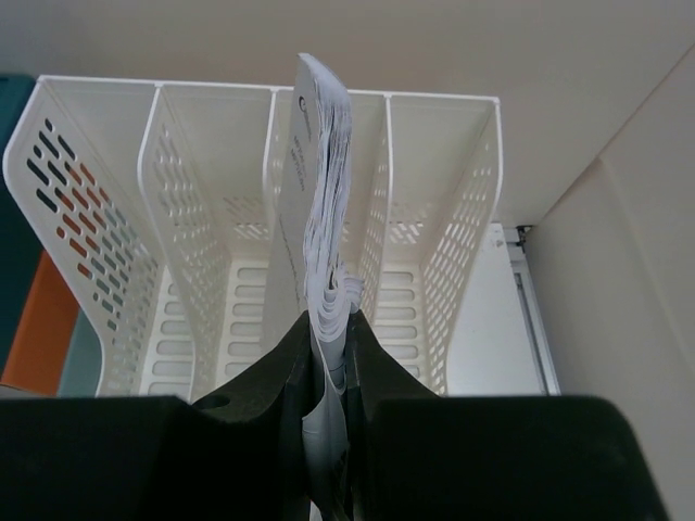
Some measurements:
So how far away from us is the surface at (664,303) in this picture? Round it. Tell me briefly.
Estimated at 38 cm.
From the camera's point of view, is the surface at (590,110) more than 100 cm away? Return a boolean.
False
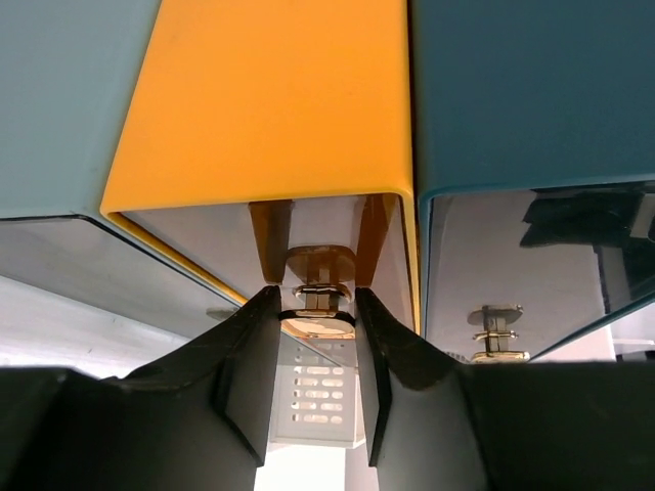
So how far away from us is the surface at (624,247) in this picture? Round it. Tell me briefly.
Estimated at 10 cm.
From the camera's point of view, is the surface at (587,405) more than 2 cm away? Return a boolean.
True
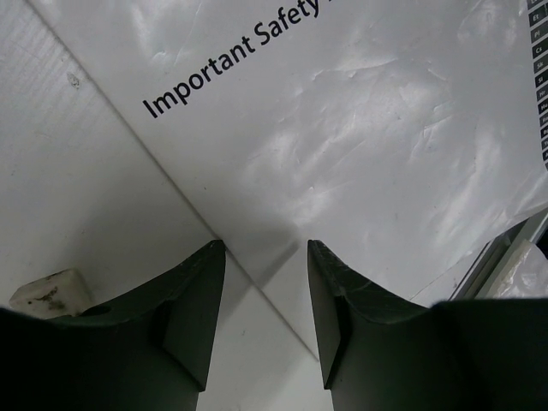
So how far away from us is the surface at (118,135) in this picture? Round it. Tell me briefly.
Estimated at 13 cm.
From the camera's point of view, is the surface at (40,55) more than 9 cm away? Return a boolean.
True
